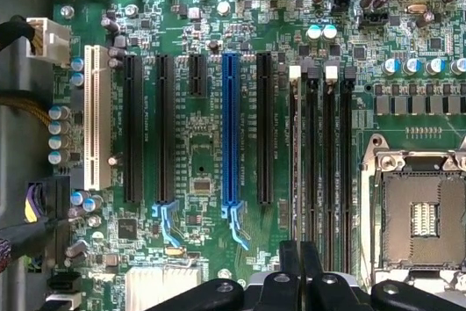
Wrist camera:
required jaw opening for the empty processor socket: 0.048m
